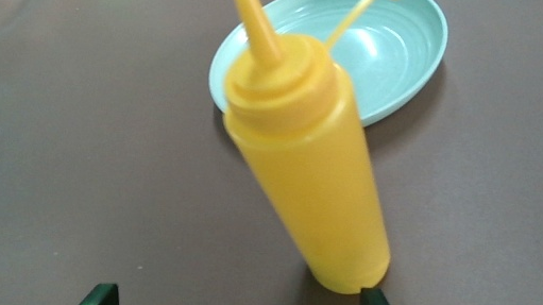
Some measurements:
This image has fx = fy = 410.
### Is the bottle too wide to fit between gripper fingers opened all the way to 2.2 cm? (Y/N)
Y.

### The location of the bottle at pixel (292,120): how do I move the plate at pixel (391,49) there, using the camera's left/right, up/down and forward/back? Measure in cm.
left 9.4, down 7.3, back 21.5

